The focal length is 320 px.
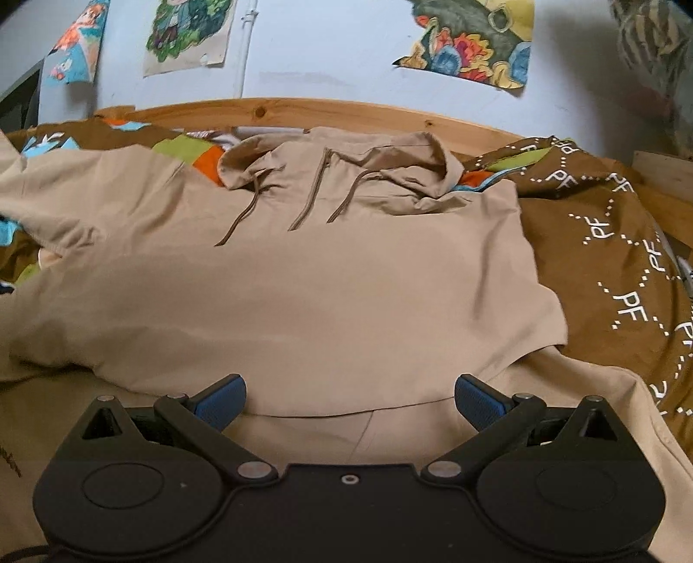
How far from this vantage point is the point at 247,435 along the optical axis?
16.2 centimetres

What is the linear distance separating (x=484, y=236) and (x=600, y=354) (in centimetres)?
15.8

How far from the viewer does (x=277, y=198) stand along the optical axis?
375 millimetres

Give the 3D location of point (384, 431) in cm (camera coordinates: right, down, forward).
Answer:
(1.9, 7.3, 16.7)

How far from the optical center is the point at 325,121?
0.470 metres

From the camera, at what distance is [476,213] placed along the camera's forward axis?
0.321 m

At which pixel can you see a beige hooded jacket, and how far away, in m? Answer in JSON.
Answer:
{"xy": [303, 278], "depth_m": 0.280}

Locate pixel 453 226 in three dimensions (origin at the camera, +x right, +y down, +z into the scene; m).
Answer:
(0.106, -0.075, 0.316)

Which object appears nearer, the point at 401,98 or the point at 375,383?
the point at 375,383

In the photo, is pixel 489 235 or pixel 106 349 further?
pixel 489 235

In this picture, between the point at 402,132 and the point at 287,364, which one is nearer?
the point at 287,364

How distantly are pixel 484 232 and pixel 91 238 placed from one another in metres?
0.443

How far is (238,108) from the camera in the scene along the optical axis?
0.485 metres

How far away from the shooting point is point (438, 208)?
35.8cm

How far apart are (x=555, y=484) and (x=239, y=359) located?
205 millimetres

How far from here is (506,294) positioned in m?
0.223

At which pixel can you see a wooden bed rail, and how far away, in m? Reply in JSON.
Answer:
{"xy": [303, 111], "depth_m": 0.469}

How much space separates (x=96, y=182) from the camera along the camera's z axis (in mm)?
327

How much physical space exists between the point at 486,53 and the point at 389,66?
17.9cm
